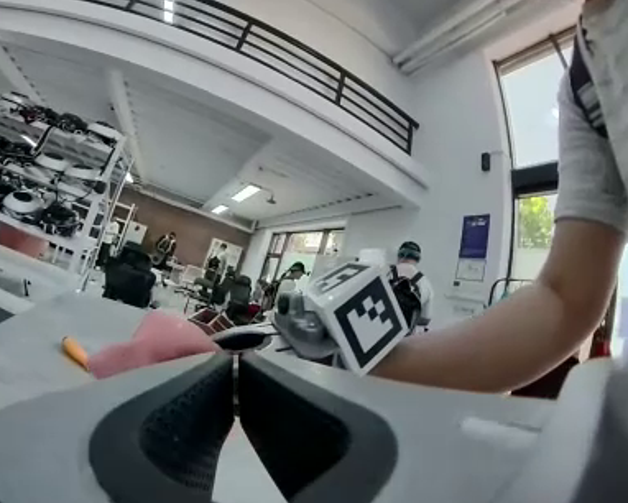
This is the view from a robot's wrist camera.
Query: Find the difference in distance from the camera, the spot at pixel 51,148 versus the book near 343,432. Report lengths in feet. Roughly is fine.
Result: not in frame
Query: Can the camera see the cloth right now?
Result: yep
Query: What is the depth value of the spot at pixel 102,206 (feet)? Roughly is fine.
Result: 5 ft
